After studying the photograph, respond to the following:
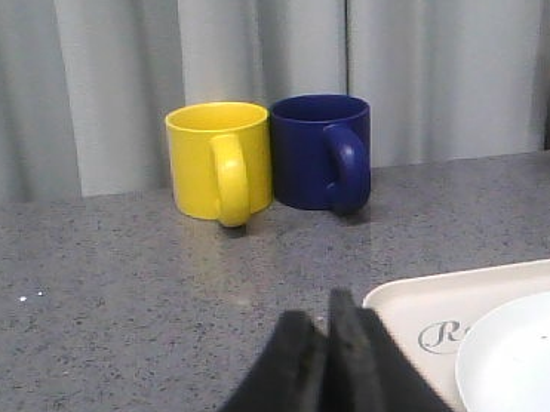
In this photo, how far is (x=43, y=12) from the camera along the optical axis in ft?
2.13

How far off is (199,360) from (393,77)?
362 mm

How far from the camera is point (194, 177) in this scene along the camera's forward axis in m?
0.61

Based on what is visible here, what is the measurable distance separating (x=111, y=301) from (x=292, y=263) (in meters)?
0.13

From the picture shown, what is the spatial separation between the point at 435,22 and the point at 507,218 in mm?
206

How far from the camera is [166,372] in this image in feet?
1.41

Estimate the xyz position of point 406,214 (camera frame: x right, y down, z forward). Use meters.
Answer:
(0.112, 0.007, 0.608)

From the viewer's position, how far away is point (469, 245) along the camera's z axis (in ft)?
1.80

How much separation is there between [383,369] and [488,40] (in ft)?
2.09

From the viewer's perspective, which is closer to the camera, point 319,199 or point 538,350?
point 538,350

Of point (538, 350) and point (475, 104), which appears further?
point (475, 104)

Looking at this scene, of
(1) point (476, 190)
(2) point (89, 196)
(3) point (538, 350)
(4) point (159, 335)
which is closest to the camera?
(3) point (538, 350)

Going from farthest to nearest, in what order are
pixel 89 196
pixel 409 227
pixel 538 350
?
1. pixel 89 196
2. pixel 409 227
3. pixel 538 350

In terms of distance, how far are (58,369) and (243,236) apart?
193 millimetres

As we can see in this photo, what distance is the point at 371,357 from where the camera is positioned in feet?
0.32

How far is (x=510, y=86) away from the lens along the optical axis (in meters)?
0.70

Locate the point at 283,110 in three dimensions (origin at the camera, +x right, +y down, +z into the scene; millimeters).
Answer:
(8, -88, 667)

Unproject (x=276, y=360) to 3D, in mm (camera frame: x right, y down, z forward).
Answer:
(0, 21, 101)

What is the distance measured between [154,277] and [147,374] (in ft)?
0.39

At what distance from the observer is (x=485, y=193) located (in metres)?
0.64

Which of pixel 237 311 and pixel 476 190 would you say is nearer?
pixel 237 311

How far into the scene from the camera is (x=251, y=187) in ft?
2.01

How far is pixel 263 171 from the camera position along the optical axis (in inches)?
24.58
